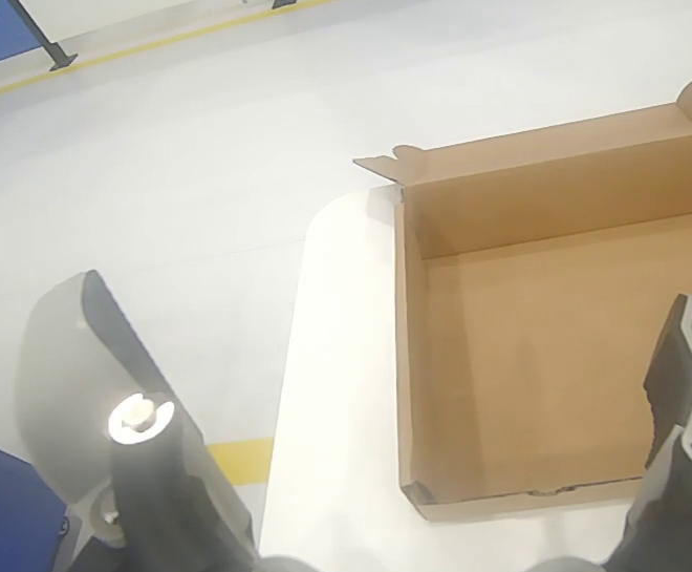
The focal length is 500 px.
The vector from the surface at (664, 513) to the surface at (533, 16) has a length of 2348 mm.
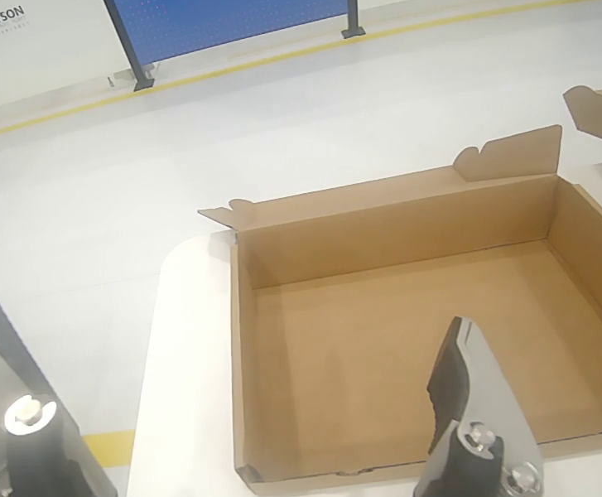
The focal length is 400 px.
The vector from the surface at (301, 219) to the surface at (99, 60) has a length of 3002 mm.
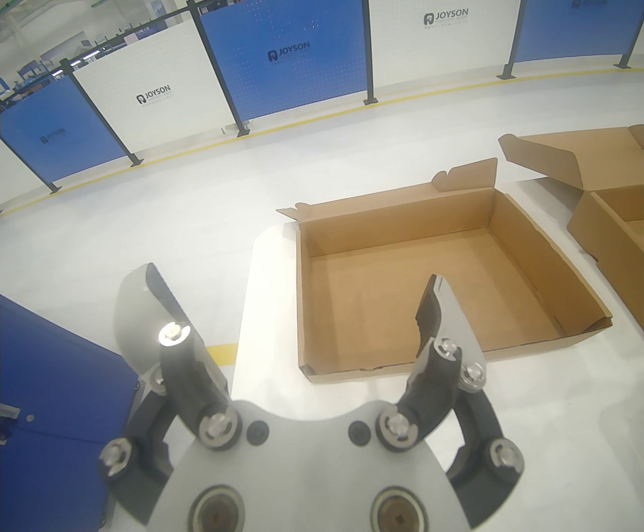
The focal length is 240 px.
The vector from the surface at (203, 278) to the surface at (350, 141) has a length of 1685 mm.
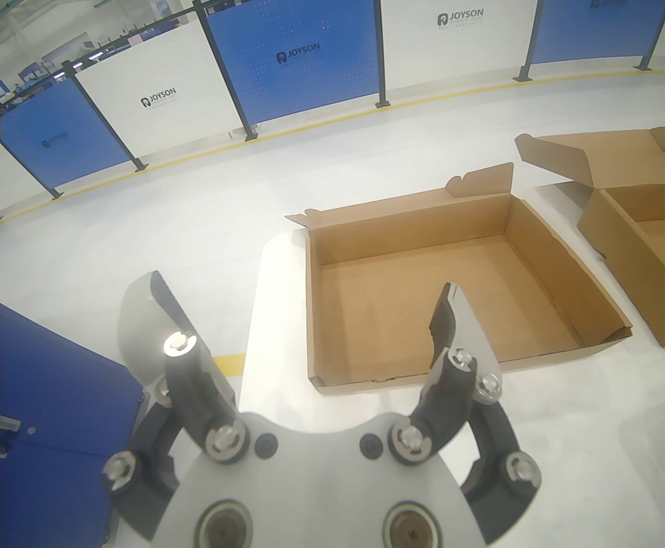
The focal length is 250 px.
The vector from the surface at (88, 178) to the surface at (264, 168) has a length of 2649 mm.
